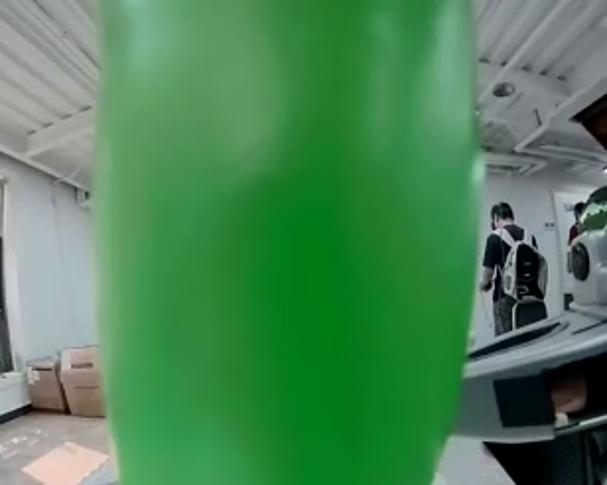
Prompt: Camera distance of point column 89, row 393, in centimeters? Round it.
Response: 185 centimeters.

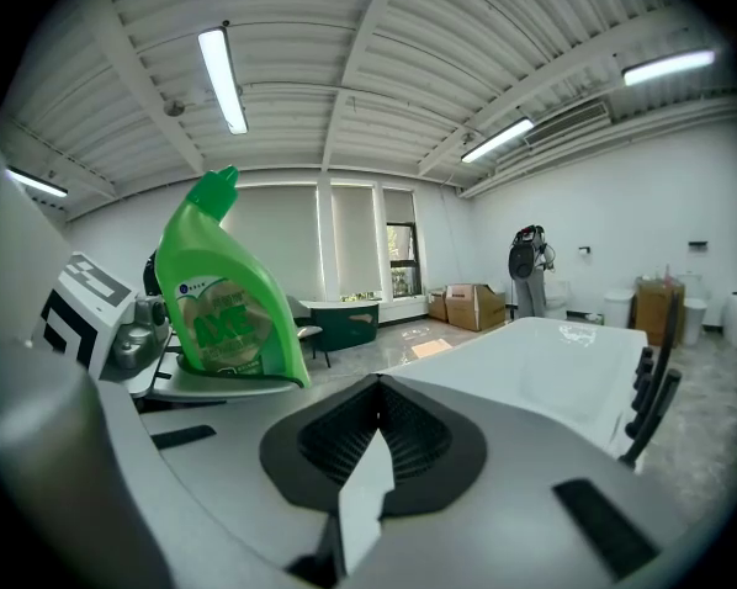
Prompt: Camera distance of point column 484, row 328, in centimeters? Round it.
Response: 229 centimeters.

